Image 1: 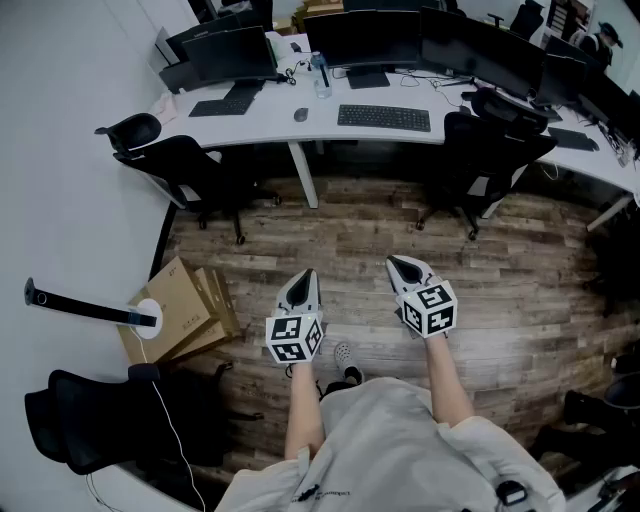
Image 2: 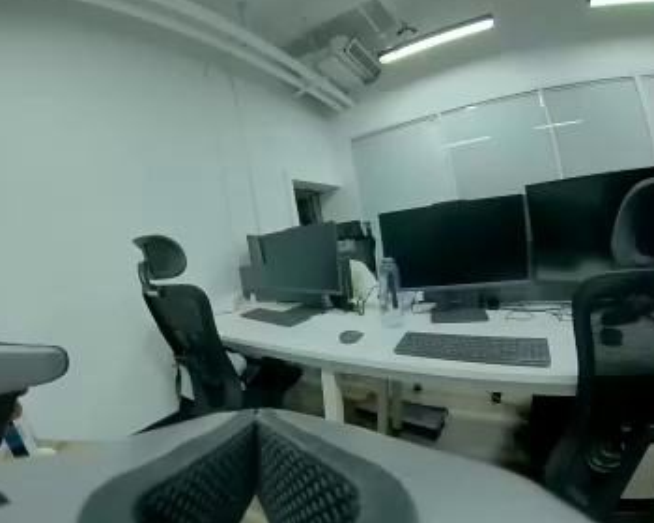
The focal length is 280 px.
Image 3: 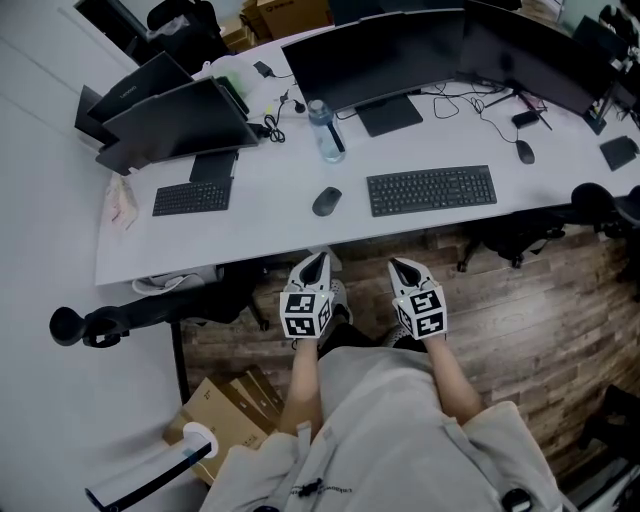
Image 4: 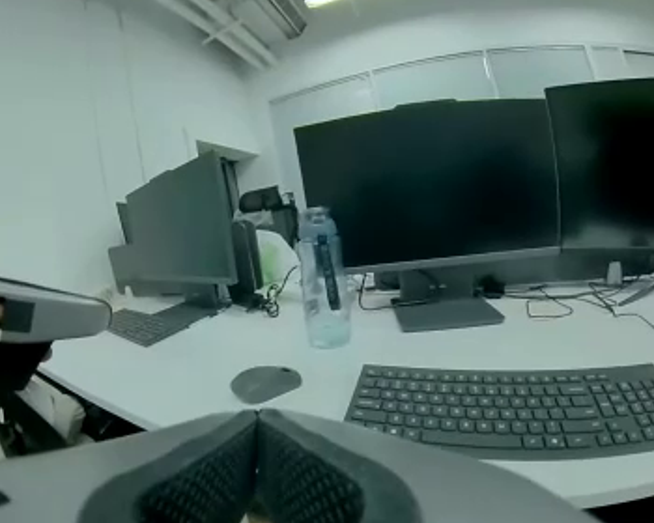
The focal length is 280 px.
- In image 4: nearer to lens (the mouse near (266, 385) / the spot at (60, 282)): The mouse near (266, 385).
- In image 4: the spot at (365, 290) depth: 0.8 metres.
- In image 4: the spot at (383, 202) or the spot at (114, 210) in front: The spot at (383, 202).
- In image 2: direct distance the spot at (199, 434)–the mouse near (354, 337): 0.9 metres.
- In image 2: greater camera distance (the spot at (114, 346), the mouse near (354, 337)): The spot at (114, 346).
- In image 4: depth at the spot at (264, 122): 3.0 metres.
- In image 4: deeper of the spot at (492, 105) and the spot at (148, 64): The spot at (148, 64).
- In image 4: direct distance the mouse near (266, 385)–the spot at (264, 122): 3.3 metres.
